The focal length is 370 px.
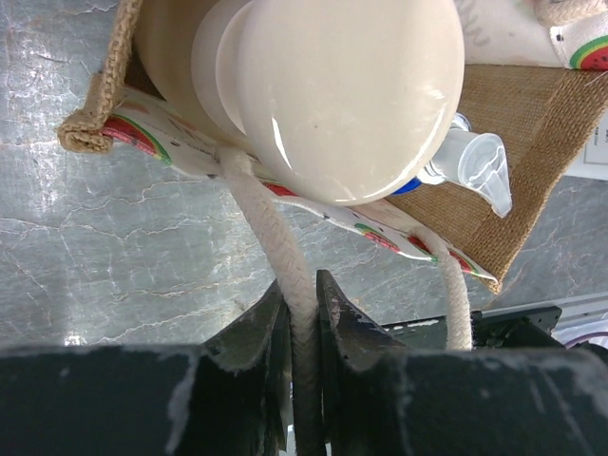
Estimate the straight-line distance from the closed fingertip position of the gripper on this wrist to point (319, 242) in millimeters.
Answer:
187

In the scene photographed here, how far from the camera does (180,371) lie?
1.30 inches

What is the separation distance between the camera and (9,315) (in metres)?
0.254

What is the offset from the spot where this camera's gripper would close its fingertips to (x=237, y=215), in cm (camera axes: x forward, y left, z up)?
(14.4, 5.4, 2.9)

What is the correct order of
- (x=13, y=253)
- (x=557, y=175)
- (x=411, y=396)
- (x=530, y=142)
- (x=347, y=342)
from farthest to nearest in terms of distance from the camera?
(x=13, y=253) > (x=530, y=142) > (x=557, y=175) > (x=347, y=342) > (x=411, y=396)

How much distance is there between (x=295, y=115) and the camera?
0.229 ft

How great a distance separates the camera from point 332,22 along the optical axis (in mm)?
65

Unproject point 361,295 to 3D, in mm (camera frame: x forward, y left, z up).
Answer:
(386, -54, -72)

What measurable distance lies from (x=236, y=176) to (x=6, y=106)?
0.176 meters

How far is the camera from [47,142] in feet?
0.730

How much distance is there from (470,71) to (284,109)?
232 mm

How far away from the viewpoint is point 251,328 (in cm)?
8.7

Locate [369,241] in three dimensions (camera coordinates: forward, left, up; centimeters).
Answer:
(36.1, -5.7, -1.4)

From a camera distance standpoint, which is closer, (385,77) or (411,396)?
(411,396)

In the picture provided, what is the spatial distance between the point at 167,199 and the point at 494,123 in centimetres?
22.7

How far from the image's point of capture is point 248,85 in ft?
0.231

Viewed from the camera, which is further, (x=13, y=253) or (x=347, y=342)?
(x=13, y=253)

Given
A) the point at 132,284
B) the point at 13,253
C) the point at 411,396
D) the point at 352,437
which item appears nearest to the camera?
the point at 411,396

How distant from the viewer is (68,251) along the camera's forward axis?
0.253 meters

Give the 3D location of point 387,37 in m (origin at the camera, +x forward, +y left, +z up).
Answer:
(0.066, -0.014, 0.034)

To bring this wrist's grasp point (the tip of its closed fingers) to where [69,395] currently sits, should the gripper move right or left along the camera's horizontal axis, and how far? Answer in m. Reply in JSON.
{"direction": "left", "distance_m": 0.019}

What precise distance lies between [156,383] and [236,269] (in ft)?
0.935

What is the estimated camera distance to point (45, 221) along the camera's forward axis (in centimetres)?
24.0

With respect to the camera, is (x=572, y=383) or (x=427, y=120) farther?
(x=427, y=120)

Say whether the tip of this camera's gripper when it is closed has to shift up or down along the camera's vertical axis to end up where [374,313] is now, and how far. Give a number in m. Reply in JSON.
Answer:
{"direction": "down", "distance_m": 0.075}

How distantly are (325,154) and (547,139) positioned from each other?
187 millimetres
